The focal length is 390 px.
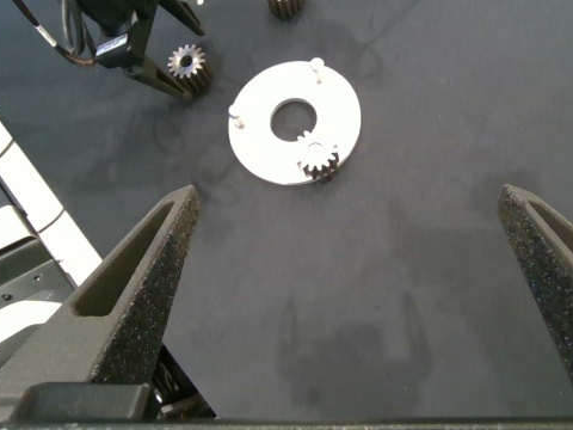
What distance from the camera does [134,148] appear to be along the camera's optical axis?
0.436 meters

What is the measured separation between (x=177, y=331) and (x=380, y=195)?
0.764 feet

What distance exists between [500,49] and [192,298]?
395 millimetres

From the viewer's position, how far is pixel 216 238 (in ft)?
1.278

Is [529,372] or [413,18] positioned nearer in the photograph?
[529,372]

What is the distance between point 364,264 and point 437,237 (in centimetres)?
7.1

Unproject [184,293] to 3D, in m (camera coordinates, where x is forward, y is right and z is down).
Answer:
(0.383, -0.098, 0.076)

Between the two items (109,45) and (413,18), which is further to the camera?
(413,18)

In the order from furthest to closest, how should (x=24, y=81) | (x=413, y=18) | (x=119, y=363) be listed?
(x=24, y=81)
(x=413, y=18)
(x=119, y=363)

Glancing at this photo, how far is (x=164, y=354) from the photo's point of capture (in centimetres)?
37.9

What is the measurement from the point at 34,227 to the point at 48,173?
7.9 cm

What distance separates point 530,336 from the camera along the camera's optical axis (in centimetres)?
31.1

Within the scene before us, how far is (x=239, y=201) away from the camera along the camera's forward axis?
1.294ft

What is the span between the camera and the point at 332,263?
1.181 ft

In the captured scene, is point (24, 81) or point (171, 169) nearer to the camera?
point (171, 169)

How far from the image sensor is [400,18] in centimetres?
41.0

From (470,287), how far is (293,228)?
0.170m

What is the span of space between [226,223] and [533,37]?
0.362m

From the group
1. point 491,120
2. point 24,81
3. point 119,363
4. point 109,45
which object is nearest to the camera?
point 119,363

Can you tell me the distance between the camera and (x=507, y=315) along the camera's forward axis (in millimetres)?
318

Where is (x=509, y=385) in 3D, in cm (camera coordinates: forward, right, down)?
(30.6, 18.4, 14.1)

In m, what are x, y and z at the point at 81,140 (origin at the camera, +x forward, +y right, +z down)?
(0.453, -0.231, -0.085)

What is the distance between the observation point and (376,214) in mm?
362
